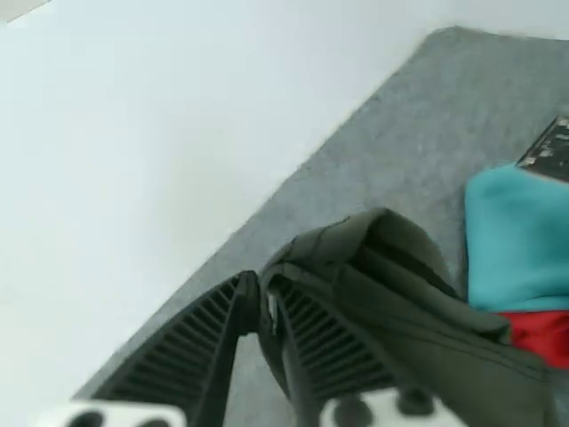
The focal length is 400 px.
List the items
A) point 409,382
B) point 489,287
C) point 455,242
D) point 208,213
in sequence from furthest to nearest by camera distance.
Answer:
1. point 208,213
2. point 455,242
3. point 489,287
4. point 409,382

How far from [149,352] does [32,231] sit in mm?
362

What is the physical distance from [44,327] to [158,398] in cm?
42.8

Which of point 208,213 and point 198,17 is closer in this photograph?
point 198,17

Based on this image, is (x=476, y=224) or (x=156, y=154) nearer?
(x=476, y=224)

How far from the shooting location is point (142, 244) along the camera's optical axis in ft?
1.540

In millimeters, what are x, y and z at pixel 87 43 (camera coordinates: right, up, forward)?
(-173, 152, 356)

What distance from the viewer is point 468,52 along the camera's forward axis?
610mm

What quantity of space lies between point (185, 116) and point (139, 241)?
0.153 metres

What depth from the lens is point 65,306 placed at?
0.437 m

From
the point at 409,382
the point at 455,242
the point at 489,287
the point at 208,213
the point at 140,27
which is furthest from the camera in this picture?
the point at 208,213

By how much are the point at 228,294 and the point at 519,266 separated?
29.8 cm

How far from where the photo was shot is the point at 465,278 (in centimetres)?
39.8

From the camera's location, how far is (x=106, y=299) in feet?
1.527

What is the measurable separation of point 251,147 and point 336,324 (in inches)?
17.07

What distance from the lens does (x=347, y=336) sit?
0.098 metres

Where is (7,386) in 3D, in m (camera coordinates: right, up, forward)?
(-0.294, -0.183, 0.426)

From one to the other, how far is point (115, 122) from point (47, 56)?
0.259ft

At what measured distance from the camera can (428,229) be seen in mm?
448

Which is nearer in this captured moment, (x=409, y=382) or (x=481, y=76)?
(x=409, y=382)

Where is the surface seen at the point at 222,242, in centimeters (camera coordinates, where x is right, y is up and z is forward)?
(-8.3, -3.8, 54.6)

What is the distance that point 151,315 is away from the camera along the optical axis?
1.691 feet

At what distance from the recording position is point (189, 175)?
47.5cm
